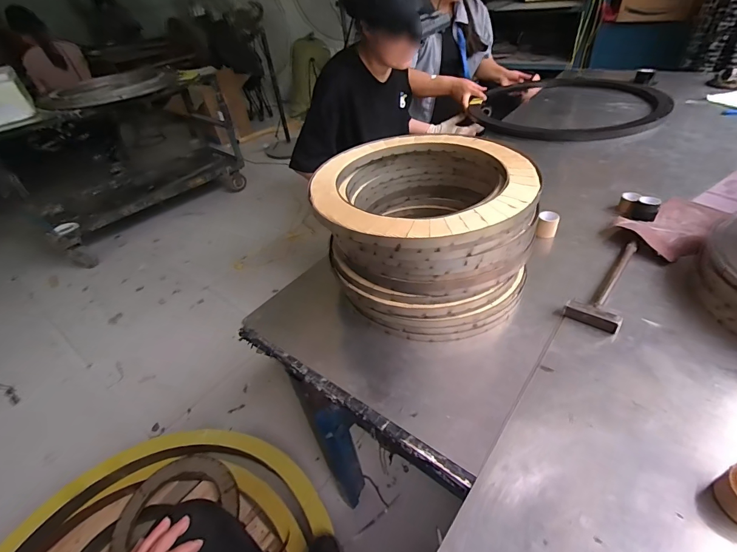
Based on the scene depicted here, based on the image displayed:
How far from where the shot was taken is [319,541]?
0.818m

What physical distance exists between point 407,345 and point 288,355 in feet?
0.606

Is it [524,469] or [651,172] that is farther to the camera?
[651,172]

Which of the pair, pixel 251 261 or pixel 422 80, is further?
pixel 251 261

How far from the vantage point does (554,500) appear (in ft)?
1.241

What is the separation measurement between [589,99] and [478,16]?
0.629 metres

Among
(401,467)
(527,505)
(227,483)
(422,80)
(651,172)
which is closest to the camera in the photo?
(527,505)

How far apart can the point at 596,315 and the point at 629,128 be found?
2.786ft

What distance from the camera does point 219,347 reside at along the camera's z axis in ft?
5.280

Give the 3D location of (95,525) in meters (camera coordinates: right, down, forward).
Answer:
(-0.764, 0.698, 1.024)

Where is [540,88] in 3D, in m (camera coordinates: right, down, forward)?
(0.718, -0.783, 1.525)

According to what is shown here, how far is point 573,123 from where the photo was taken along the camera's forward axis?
124.5 centimetres

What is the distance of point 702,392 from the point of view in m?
0.445

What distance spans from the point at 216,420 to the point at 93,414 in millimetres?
629

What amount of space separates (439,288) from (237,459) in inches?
35.30

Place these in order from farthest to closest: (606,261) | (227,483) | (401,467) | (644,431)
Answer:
(401,467) → (227,483) → (606,261) → (644,431)

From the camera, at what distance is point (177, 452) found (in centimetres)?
108.2

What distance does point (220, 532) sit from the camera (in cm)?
49.6

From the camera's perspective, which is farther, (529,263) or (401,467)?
(401,467)

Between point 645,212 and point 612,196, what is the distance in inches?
4.21

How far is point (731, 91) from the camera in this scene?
1.194 metres

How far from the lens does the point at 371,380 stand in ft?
1.693

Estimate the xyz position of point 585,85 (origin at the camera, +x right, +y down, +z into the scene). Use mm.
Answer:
(831, -729, 1400)
